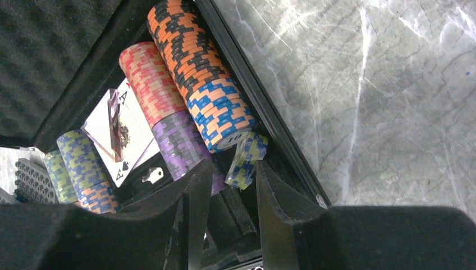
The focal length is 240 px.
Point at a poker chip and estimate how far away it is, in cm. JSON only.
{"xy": [212, 95], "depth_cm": 16.0}
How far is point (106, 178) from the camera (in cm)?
26.3
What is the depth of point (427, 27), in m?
0.14
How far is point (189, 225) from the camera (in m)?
0.09
